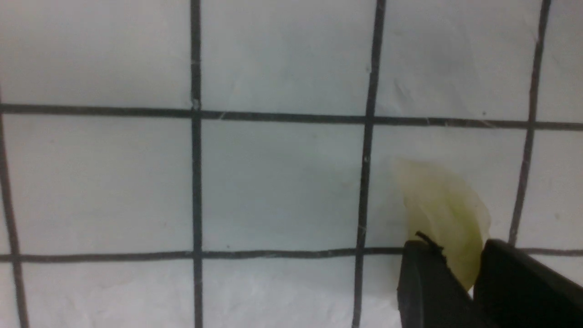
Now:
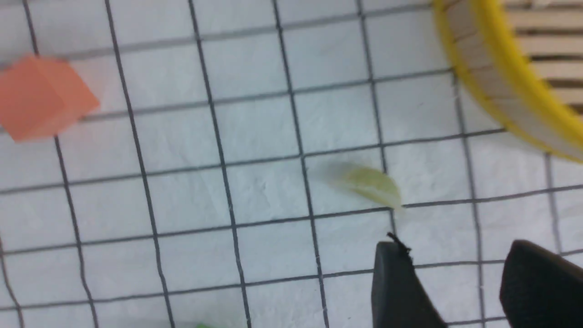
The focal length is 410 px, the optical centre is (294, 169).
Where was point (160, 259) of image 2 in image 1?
out of view
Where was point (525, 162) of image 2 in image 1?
out of view
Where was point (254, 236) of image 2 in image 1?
out of view
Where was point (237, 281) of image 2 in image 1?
out of view
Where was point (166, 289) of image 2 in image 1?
out of view
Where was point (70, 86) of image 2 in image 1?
out of view
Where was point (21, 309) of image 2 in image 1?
out of view
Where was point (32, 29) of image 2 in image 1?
out of view
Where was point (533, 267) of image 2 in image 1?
on the gripper
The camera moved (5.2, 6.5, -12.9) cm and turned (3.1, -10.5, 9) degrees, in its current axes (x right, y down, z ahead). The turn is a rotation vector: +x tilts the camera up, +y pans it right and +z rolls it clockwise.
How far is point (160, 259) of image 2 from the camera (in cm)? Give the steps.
In image 1: out of view, so can't triangulate
Estimated depth ≈ 26.2 cm
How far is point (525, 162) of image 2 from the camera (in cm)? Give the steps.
In image 1: out of view, so can't triangulate
Estimated depth ≈ 25.6 cm
